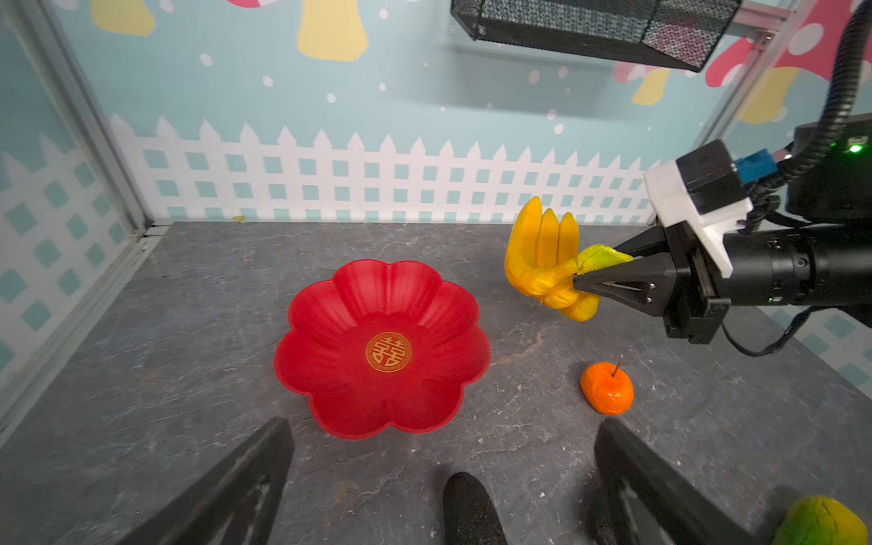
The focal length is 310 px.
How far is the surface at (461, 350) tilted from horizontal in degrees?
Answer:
44 deg
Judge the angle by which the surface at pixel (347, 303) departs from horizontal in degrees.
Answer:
43 deg
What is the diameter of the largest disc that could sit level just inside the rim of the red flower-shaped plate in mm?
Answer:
233 mm
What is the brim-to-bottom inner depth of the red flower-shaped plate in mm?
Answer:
46 mm
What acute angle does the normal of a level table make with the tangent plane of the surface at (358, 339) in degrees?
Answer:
87 deg
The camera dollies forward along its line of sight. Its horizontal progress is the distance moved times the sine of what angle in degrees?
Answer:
50 deg
